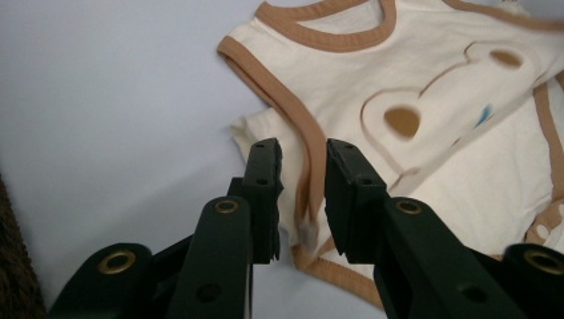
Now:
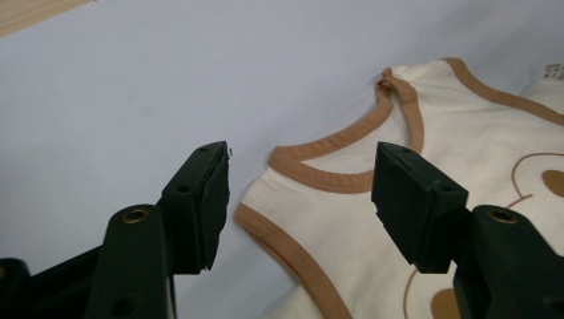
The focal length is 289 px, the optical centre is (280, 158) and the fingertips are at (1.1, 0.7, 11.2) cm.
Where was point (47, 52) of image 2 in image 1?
out of view
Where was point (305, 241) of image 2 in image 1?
[281, 75]
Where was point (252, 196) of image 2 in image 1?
[238, 32]
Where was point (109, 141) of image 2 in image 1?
out of view
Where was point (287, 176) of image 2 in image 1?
[271, 26]
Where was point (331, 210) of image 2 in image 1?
[307, 59]
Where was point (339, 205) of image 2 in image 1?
[314, 55]
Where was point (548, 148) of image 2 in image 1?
[496, 40]
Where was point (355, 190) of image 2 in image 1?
[330, 48]
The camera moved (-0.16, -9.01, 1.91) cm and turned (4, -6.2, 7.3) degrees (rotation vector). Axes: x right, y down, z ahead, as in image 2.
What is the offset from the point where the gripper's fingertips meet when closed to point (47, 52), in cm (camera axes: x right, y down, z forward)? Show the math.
Same point in image 1: out of view, so can't triangulate
Depth: about 23.5 cm
Right of the camera: about -19.2 cm
Down from the camera: about -8.8 cm
From the fingertips = (right, down, depth) - fingertips = (-19.2, -8.8, 23.5) - (1.1, 0.7, 11.2) = (-20.3, -9.5, 12.3) cm
Would closing now pinch that exact spot? no
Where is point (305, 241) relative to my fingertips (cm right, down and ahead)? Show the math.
Same point in image 1: (281, 75)
Lens distortion: small
Without the rotation = (281, 75) rotated by (-4, 6.2, -7.3) degrees = (303, 95)
Shift in y = 95 - 241 = -146 px
Pixels from centre = 95 - 158 = -63 px
Depth = (focal length * move down - pixels from centre * move ahead) / shift = (289 * (-9.01) - (-63) * 1.91) / (-146) = (-2603.89 - (-120.33)) / (-146) = -2483.56 / (-146) = 17.0 cm
Right of the camera = (x - centre x) * depth / focal length = (305 - 280) * 17.0 / 289 = 1.5 cm
Down from the camera = (y - centre y) * depth / focal length = (241 - 158) * 17.0 / 289 = 4.9 cm
From the fingertips = (right, down, depth) - fingertips = (1.5, 4.9, 17.0) - (1.1, 0.7, 11.2) = (0.4, 4.2, 5.8) cm
Would closing now pinch that exact spot? no
